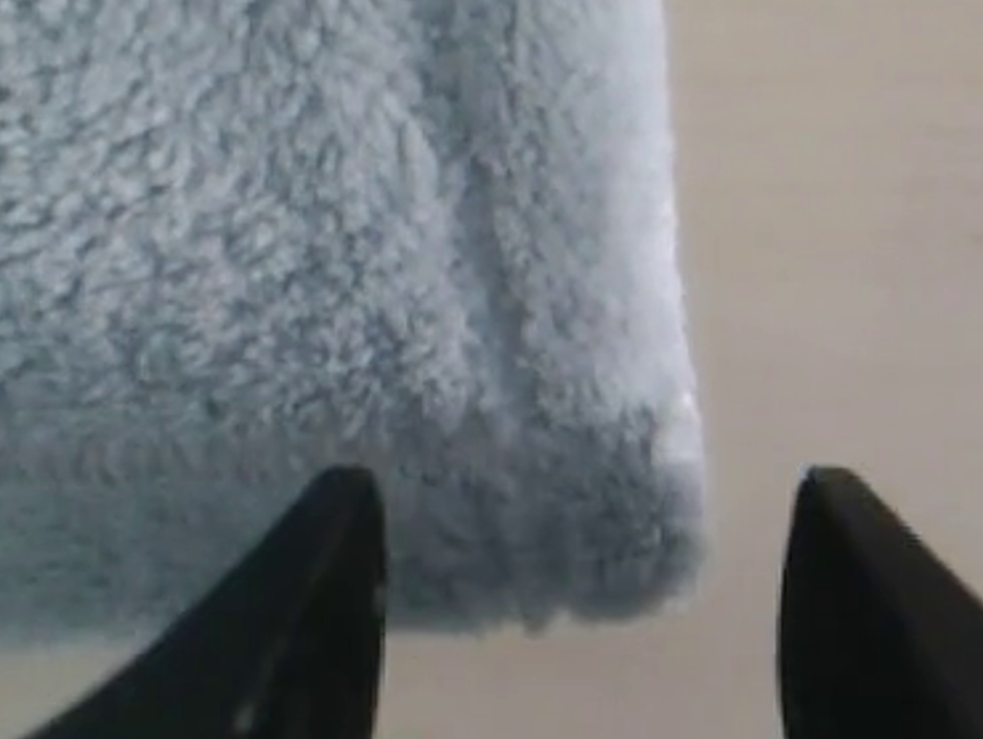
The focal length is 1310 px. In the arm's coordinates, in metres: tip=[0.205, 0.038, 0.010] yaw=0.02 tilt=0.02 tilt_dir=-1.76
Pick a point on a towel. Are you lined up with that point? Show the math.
Towel: at (216, 139)
Spot straight below the gripper: (593, 457)
Error right in the image ~ -0.036 m
Error up in the image ~ 0.034 m
Image right, in the arm's axes = (cos(yaw), sin(yaw)) = (cos(0.02), sin(0.02)) = (1.000, 0.020)
Image up, in the arm's axes = (-sin(yaw), cos(yaw)) = (-0.020, 1.000)
Move = error right * image right + error up * image up = -0.036 * (1.000, 0.020) + 0.034 * (-0.020, 1.000) = (-0.037, 0.033) m
Goal = tip + move = (0.205, 0.038) + (-0.037, 0.033) = (0.168, 0.071) m
Length of the move = sqrt((-0.037)**2 + 0.033**2) = 0.050 m
Lined up (within 0.02 m)? 0.050 >= 0.02, so no
